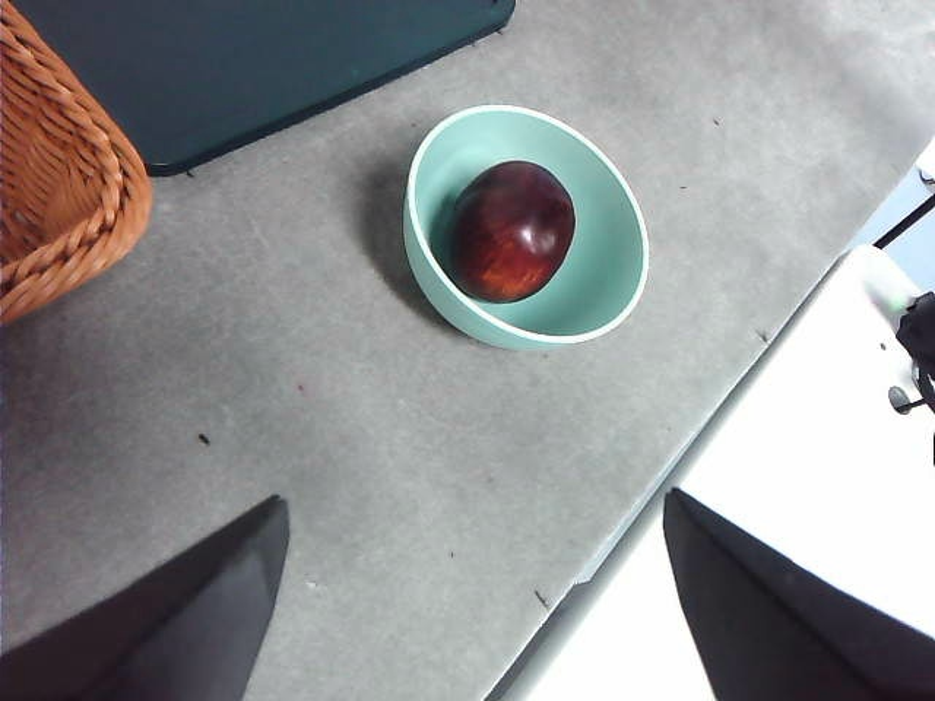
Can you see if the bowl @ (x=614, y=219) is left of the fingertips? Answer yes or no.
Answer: No
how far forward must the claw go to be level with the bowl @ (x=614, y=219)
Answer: That'd be 23.3 centimeters.
